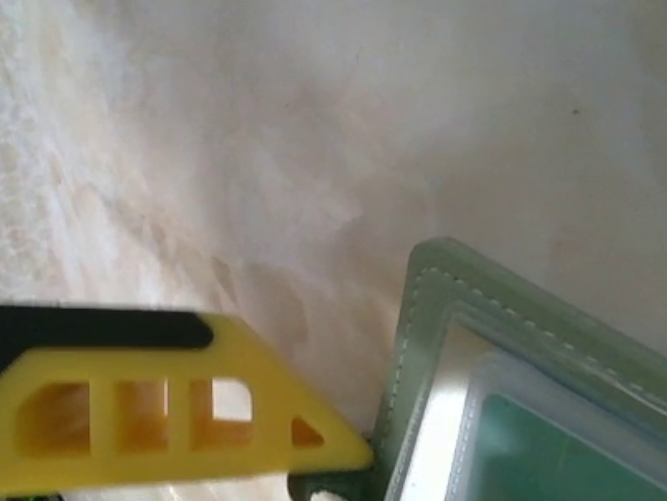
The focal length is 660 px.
Point <666, 488> is at a depth of 74 mm.
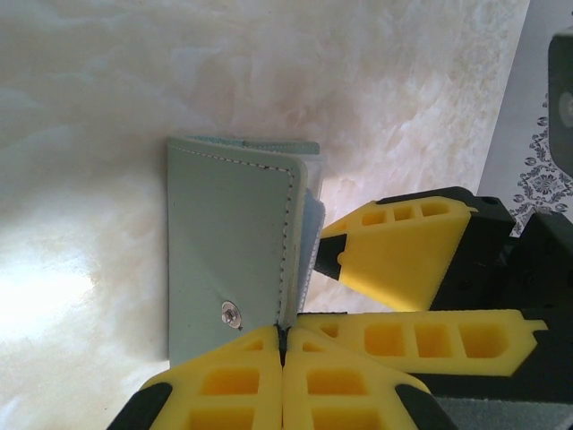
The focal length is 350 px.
Point <389, 236> is at a depth of 138 mm.
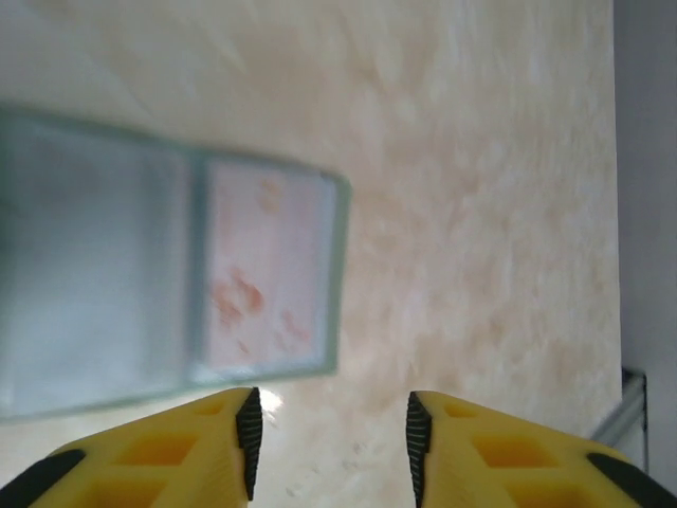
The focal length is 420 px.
Point <591, 277> is at a depth of 444 mm.
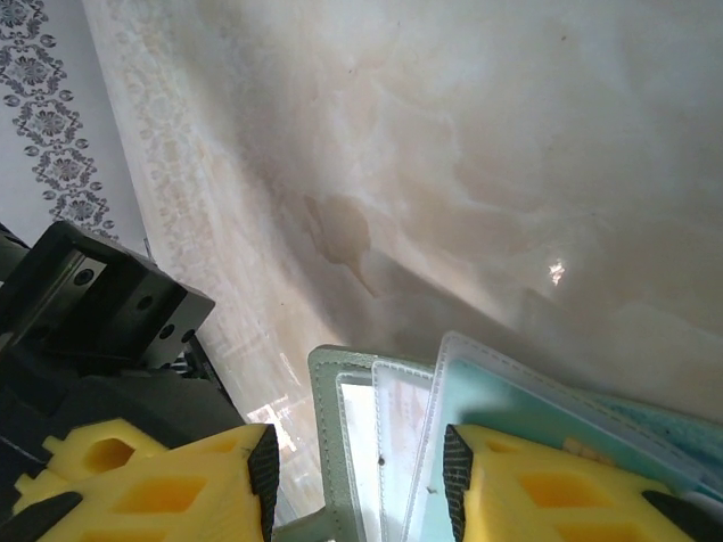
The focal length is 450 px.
Point <116, 38> is at a depth of 373 mm.
